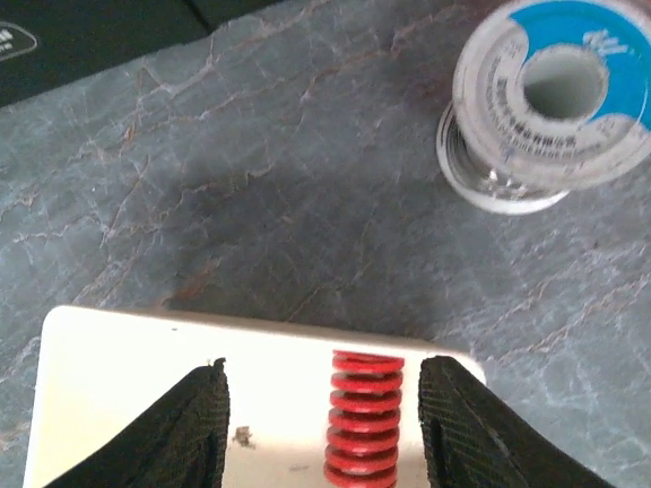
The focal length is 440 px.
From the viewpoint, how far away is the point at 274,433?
0.197 m

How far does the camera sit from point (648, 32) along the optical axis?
133 millimetres

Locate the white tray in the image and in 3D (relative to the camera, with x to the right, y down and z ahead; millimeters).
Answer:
[120, 382], at (-94, 64, 198)

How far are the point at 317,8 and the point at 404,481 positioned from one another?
0.221 metres

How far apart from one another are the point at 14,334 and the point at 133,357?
0.081 meters

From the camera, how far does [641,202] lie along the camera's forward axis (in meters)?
0.186

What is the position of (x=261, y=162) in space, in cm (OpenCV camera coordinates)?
(-3.1, -4.0, 21.0)

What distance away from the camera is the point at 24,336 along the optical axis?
22.4 cm

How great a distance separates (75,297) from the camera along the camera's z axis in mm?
221

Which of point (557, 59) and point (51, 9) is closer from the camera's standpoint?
point (557, 59)

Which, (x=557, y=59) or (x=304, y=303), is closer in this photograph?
(x=557, y=59)

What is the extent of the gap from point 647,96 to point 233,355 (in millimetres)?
180

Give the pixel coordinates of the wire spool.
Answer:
(486, 89)

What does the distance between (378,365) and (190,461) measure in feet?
0.336

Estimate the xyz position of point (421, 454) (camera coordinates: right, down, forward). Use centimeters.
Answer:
(4.1, 9.0, 19.0)

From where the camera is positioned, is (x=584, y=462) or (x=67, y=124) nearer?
(x=584, y=462)

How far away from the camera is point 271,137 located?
21.1 cm

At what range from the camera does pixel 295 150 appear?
0.684ft

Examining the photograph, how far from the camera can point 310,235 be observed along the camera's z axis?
8.09 inches
